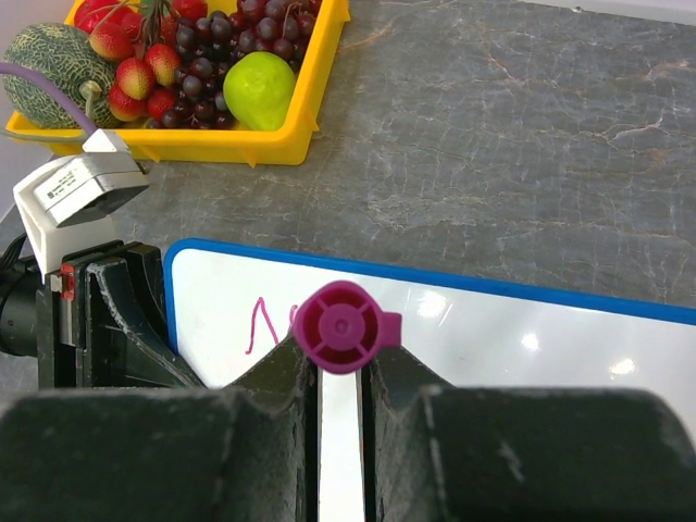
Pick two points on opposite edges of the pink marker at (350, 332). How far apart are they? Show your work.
Actual size: about 1.7 cm
Endpoints: (323, 286), (368, 363)
Size in the image = sqrt((368 - 323)^2 + (363 - 286)^2) = 89 px
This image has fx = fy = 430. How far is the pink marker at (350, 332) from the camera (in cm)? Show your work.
Depth = focal length * actual size / size in the image = 430 * 1.7 / 89 = 8.2 cm
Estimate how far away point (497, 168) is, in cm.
36.9
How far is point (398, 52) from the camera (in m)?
0.45
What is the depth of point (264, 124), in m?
0.41
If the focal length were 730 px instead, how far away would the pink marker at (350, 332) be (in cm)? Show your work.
Depth = focal length * actual size / size in the image = 730 * 1.7 / 89 = 13.9 cm
